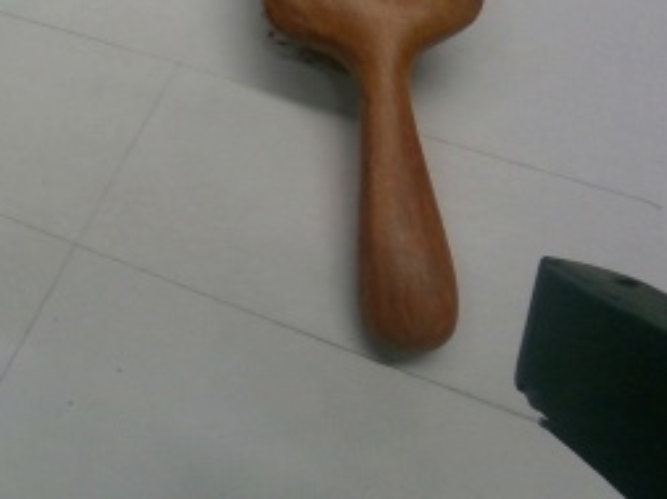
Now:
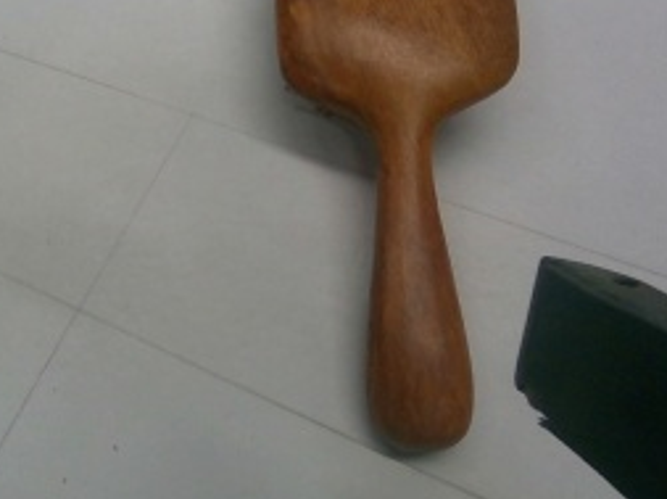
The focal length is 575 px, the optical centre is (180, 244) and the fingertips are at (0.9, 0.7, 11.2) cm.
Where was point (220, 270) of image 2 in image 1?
[212, 203]
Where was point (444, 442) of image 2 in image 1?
[433, 341]
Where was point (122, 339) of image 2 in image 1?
[120, 269]
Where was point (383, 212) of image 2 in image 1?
[366, 140]
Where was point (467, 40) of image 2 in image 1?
out of view
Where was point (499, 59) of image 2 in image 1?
out of view
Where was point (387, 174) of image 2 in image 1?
[369, 103]
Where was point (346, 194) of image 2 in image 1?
[330, 131]
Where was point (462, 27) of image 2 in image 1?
out of view
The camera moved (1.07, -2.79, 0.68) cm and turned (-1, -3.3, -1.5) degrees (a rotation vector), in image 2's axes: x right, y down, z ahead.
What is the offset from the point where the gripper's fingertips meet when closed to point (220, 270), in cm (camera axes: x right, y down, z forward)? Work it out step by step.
Match in image 1: (212, 203)
Lens distortion: small
With the camera's turn undone = (212, 203) rotated by (1, 3.3, 1.5) degrees = (247, 194)
Parallax in y = 194 − 270 = -76 px
Pixels from centre = 194 − 244 = -50 px
Depth = (focal length × move down − pixels from centre × move ahead) ÷ parallax = (575 × (-2.79) − (-50) × 0.68) ÷ (-76) = (-1604.25 − (-34)) ÷ (-76) = -1570.25 ÷ (-76) = 20.7 cm
Right of the camera = (x − centre x) × depth ÷ focal length = (220 − 180) × 20.7 ÷ 575 = 1.4 cm
Down from the camera = (y − centre y) × depth ÷ focal length = (270 − 244) × 20.7 ÷ 575 = 0.9 cm
Offset = (right, down, depth) − fingertips = (1.4, 0.9, 20.7) − (0.9, 0.7, 11.2) = (0.5, 0.2, 9.5) cm
Would closing now pinch that exact spot? no
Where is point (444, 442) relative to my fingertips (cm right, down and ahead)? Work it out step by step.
Match in image 1: (433, 341)
Lens distortion: small
With the camera's turn undone = (433, 341) rotated by (1, 3.3, 1.5) degrees = (470, 340)
Parallax in y = 340 − 442 = -102 px
Pixels from centre = 340 − 244 = 96 px
Depth = (focal length × move down − pixels from centre × move ahead) ÷ parallax = (575 × (-2.79) − 96 × 0.68) ÷ (-102) = (-1604.25 − 65.28) ÷ (-102) = -1669.53 ÷ (-102) = 16.4 cm
Right of the camera = (x − centre x) × depth ÷ focal length = (444 − 180) × 16.4 ÷ 575 = 7.5 cm
Down from the camera = (y − centre y) × depth ÷ focal length = (442 − 244) × 16.4 ÷ 575 = 5.6 cm
Offset = (right, down, depth) − fingertips = (7.5, 5.6, 16.4) − (0.9, 0.7, 11.2) = (6.6, 4.9, 5.2) cm
Would closing now pinch that exact spot? no
